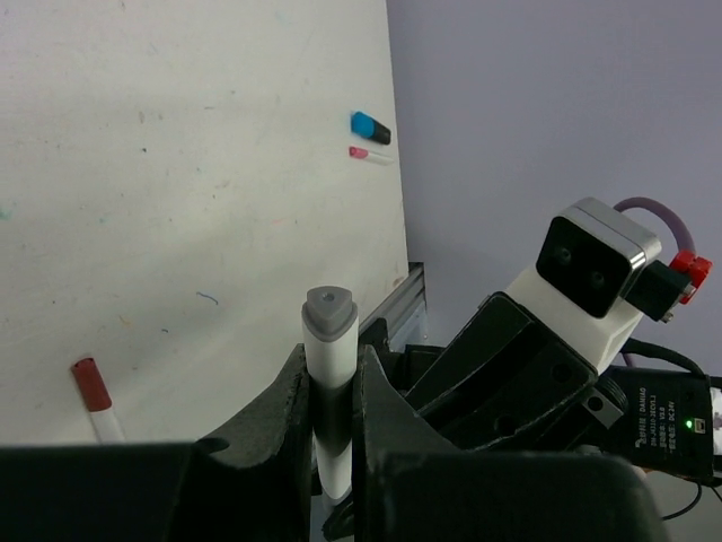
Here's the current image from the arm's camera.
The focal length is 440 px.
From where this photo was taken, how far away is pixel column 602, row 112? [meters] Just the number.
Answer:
0.605
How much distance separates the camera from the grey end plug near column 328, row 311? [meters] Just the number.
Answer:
0.103
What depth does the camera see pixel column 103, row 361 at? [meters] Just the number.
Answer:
0.264
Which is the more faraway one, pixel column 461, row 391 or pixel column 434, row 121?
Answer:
pixel column 434, row 121
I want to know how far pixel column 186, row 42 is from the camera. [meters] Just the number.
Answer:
0.311
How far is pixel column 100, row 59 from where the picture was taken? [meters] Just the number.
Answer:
0.255
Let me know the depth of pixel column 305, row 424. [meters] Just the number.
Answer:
0.093
